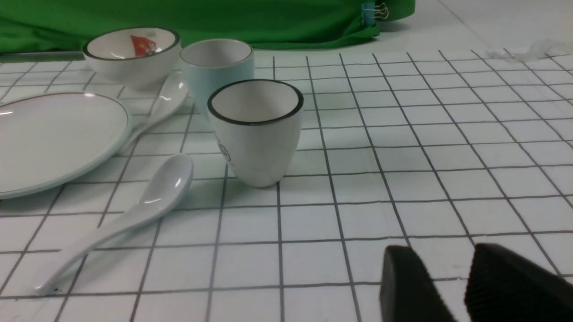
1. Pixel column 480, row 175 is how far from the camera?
36.3 centimeters
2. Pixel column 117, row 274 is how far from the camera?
28.4 centimeters
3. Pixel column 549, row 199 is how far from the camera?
33.7 centimeters
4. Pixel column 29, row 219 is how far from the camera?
32.7 centimeters
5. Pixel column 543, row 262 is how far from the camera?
28.6 centimeters
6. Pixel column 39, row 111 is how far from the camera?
43.9 centimeters
